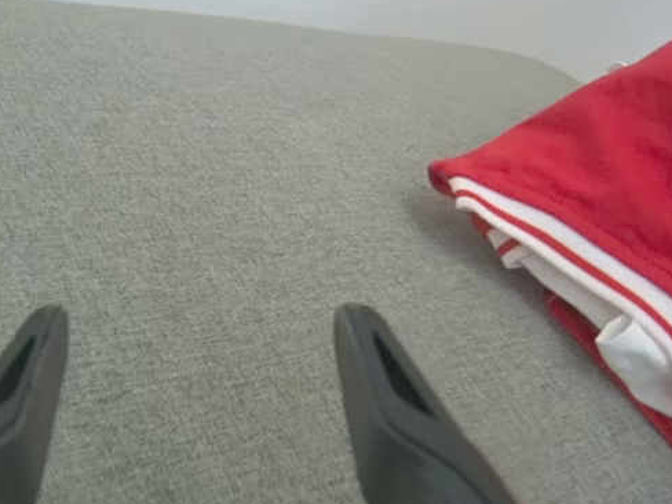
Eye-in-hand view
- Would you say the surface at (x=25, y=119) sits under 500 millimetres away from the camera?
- Yes.
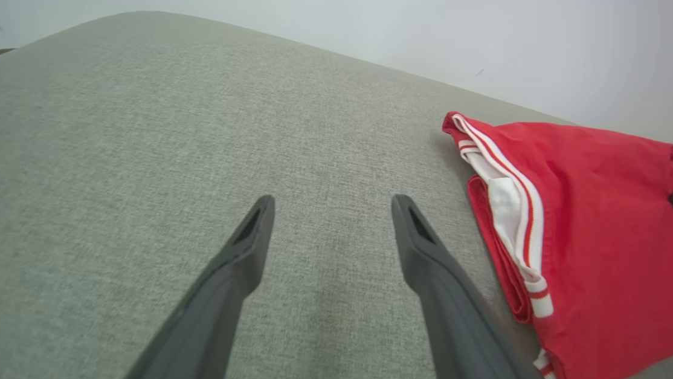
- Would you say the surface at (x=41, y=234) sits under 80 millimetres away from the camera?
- No.
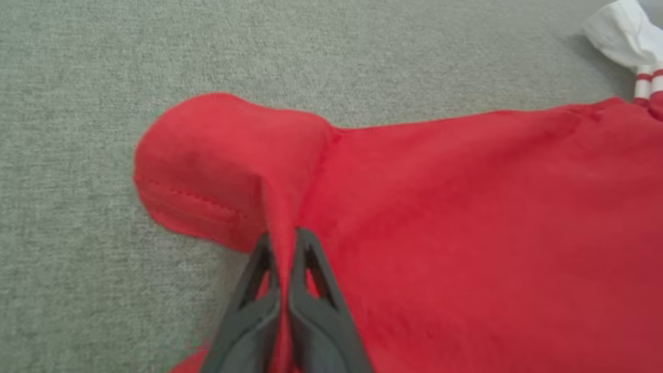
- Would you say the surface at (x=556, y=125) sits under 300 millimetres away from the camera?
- Yes.
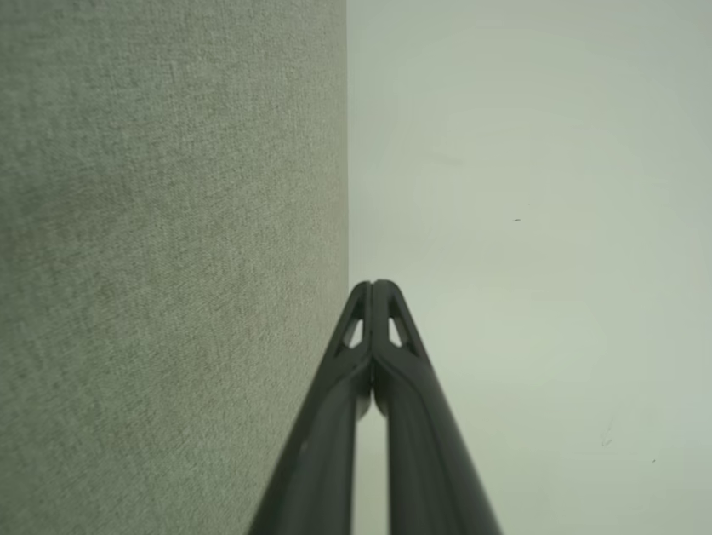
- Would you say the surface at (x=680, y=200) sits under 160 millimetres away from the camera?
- No.
